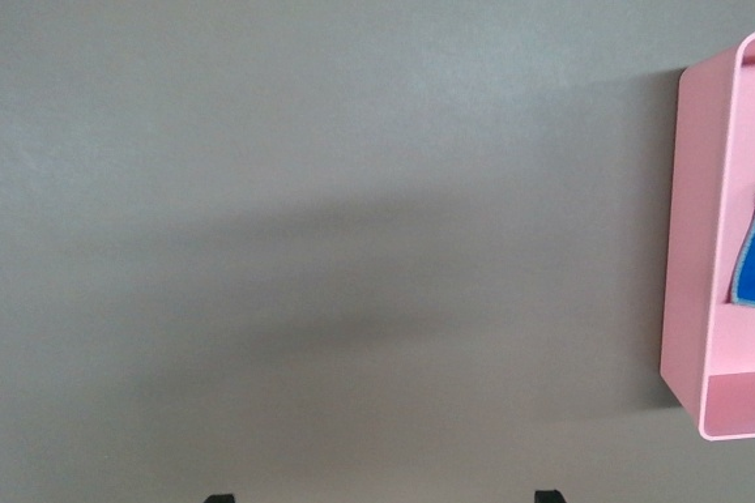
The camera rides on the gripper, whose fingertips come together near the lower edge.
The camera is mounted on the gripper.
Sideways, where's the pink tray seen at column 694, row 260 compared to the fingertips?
Measured sideways from the fingers, the position of the pink tray seen at column 694, row 260 is 24.7 cm right.
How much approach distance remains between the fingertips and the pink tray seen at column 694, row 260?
Projected onto the approach axis, the distance from the fingertips to the pink tray seen at column 694, row 260 comes to 27.4 cm.
